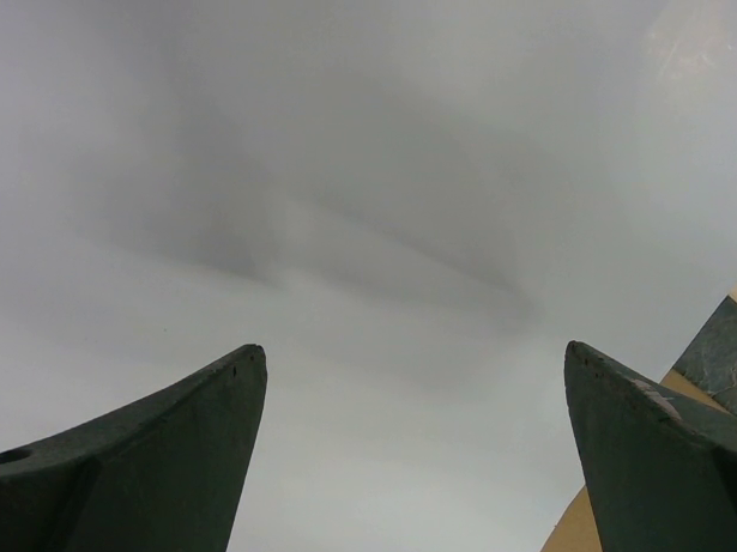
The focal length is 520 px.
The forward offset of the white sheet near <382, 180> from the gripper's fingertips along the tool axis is 46 millimetres.
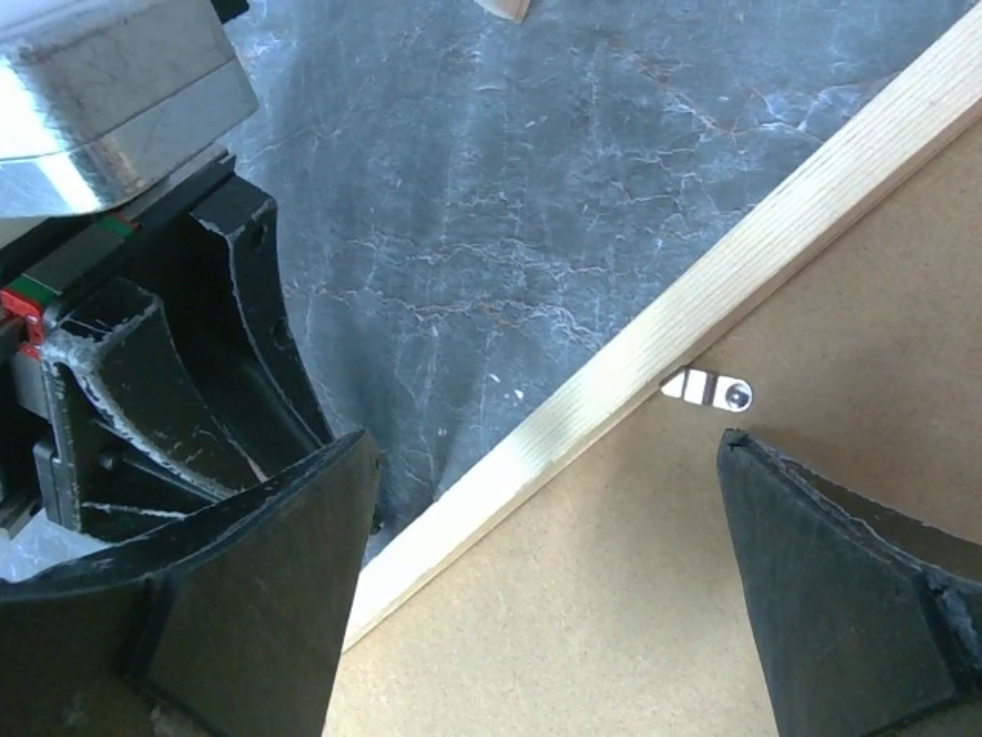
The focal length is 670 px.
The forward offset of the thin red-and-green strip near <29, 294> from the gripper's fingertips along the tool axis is 10 millimetres.
